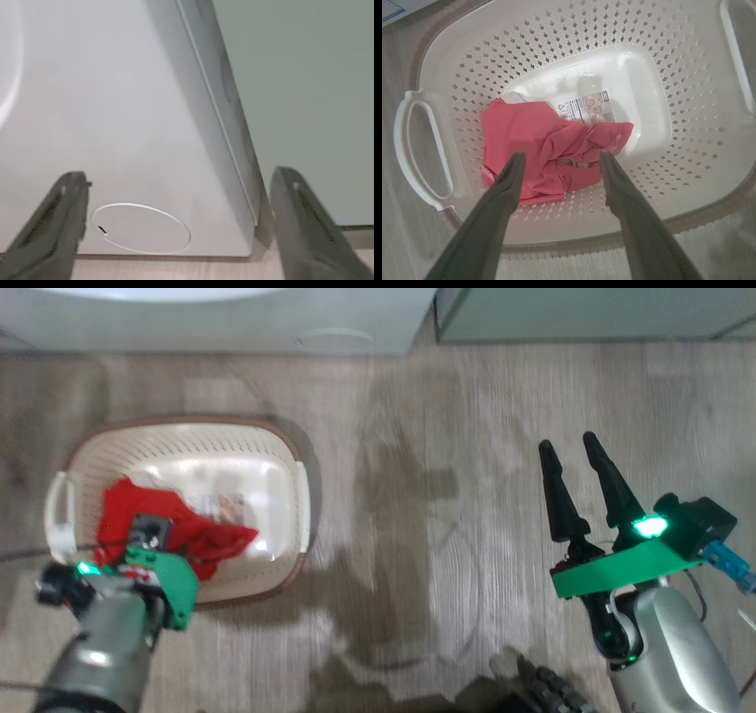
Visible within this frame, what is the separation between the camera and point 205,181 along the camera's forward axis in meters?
0.409

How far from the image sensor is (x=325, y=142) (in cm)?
35.4

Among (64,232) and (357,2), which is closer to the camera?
(64,232)

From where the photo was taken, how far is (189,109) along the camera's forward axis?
34.2 centimetres

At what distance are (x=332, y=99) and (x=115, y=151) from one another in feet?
0.611

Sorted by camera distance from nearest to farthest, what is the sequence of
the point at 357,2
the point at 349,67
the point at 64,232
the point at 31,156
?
1. the point at 64,232
2. the point at 357,2
3. the point at 349,67
4. the point at 31,156

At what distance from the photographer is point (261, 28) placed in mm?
281

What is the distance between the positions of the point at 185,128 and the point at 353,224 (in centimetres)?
19.9

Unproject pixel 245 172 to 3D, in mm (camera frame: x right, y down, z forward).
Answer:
(57, 31, 441)

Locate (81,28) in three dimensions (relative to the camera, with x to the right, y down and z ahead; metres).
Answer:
(-0.071, -0.074, 0.295)

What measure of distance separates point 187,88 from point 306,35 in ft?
0.306

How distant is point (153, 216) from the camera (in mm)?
472

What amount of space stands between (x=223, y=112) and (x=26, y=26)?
6.51 inches

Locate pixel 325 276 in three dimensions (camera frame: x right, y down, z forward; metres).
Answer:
(0.023, 0.023, 0.077)

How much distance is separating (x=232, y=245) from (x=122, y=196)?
0.136 m

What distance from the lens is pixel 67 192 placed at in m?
0.094

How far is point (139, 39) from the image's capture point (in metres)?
0.294

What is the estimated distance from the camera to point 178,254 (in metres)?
0.535

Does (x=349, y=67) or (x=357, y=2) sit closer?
(x=357, y=2)

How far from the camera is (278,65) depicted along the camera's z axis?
30.2 centimetres

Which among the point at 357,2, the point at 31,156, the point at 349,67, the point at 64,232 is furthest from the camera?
the point at 31,156

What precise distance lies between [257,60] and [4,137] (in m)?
0.242
